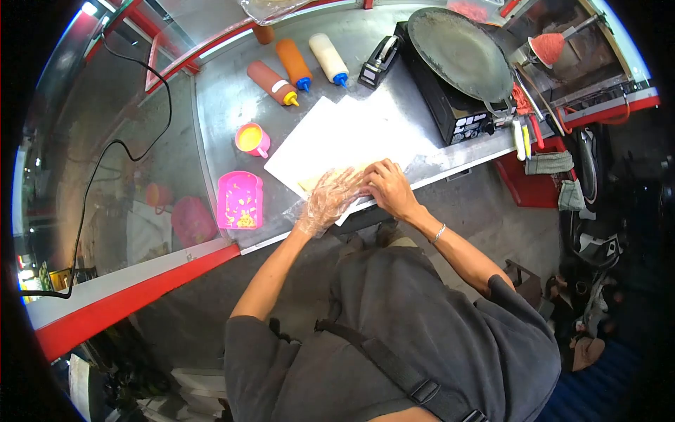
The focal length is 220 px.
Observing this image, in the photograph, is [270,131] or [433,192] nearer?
[270,131]

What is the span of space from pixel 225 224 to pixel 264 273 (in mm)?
231

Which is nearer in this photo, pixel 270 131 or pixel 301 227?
pixel 301 227

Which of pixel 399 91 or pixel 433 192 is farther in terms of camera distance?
pixel 433 192

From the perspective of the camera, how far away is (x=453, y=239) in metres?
0.409

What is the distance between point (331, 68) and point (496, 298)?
2.087ft

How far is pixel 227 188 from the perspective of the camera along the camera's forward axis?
21.22 inches

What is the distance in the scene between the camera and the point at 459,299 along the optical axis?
286mm

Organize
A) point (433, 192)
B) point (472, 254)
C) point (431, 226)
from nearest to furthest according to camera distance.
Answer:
point (472, 254), point (431, 226), point (433, 192)

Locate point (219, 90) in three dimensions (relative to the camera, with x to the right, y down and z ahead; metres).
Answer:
(-0.404, -0.389, 0.531)

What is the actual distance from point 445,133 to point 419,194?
3.427 ft

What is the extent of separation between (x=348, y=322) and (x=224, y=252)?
0.355 m

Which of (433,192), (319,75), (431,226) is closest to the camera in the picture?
(431,226)

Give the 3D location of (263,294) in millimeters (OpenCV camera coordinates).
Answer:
(-161, 166, 385)

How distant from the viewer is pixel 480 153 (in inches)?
22.27

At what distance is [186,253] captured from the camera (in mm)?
351

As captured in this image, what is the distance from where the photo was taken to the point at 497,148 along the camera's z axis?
568mm

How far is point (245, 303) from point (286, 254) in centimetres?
13.9

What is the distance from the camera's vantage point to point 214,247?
460 mm

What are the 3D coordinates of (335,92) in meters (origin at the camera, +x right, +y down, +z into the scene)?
(-0.026, -0.332, 0.540)

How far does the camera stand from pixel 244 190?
1.793ft

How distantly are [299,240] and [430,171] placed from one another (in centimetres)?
39.1

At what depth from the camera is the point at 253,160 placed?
539 millimetres
